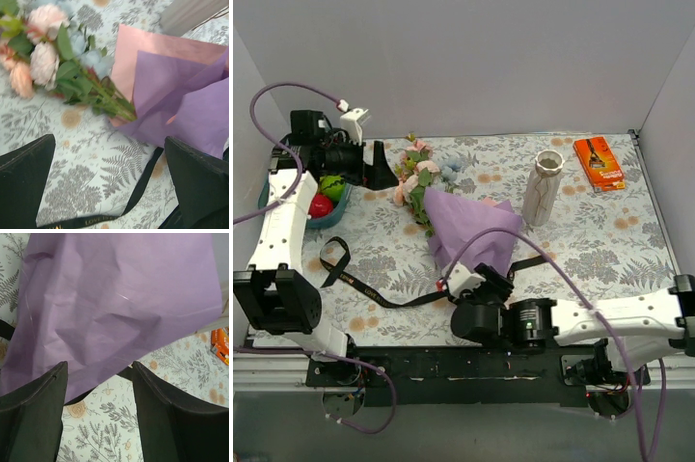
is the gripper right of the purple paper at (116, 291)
no

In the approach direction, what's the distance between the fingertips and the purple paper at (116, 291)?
65 millimetres

